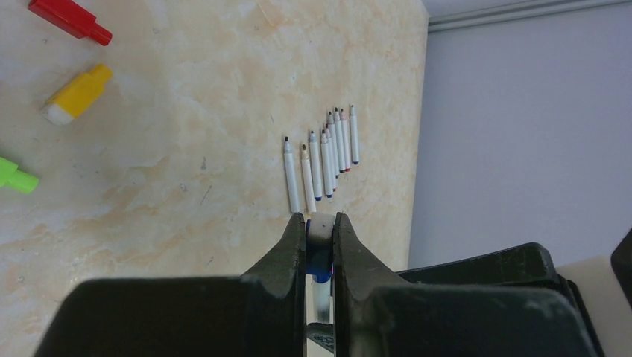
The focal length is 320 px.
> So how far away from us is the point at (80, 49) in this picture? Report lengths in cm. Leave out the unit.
17.8
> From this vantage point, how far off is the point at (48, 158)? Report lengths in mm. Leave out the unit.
170
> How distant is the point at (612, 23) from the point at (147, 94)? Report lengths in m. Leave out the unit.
0.843
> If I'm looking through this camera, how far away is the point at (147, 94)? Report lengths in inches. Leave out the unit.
8.4
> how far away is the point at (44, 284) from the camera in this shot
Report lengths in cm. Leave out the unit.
17.3
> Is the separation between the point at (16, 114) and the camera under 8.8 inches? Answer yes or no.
Yes.
